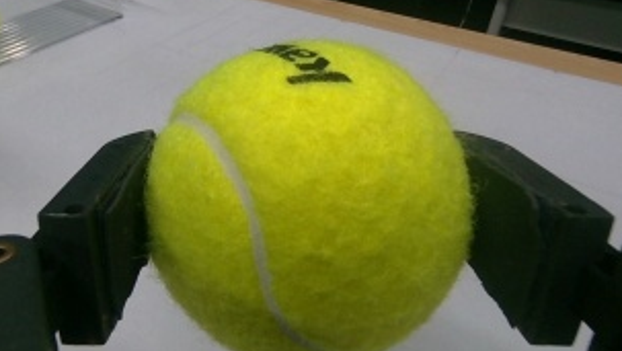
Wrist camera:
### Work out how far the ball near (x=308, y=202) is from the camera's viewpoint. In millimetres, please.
Around 54 mm.

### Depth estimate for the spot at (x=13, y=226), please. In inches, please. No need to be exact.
Around 9 in.

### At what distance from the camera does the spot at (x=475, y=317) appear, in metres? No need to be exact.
Estimated at 0.21 m.

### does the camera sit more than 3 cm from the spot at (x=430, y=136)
Yes

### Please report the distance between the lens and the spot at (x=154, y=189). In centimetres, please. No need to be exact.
The depth is 7 cm.

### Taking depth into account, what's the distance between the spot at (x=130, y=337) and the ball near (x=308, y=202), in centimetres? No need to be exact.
Roughly 16 cm in a straight line.

